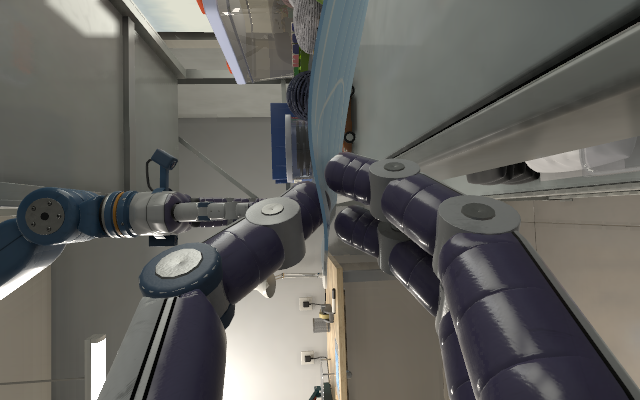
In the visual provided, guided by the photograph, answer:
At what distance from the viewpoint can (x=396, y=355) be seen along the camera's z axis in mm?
2156

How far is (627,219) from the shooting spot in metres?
1.03

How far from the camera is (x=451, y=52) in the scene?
0.380 feet

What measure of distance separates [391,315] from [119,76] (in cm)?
200.9

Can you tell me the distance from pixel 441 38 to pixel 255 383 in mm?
2368

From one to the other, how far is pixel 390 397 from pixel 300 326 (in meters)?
0.77

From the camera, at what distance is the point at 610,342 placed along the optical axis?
3.601ft

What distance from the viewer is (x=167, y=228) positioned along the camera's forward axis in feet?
1.23

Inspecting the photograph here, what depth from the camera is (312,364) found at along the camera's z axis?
2112 millimetres

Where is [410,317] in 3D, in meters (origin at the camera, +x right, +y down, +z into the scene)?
(0.612, 0.795, 2.173)

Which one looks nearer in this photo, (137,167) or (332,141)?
(332,141)

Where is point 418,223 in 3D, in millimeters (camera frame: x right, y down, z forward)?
(26, 6, 84)

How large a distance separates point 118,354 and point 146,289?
0.65 inches

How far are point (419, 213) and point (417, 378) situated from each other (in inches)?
97.55

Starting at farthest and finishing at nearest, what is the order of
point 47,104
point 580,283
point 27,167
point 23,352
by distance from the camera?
point 23,352, point 580,283, point 47,104, point 27,167

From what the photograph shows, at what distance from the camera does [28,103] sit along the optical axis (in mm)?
491

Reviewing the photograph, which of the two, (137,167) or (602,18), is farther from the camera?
(137,167)

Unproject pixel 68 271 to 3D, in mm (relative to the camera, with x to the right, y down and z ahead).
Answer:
(-1584, 450, 2023)

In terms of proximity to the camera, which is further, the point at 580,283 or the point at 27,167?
the point at 580,283

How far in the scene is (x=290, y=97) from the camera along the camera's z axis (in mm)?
447

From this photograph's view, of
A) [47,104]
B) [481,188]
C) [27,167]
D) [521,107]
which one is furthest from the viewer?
[481,188]

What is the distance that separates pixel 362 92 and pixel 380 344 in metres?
2.19

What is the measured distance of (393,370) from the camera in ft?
7.05
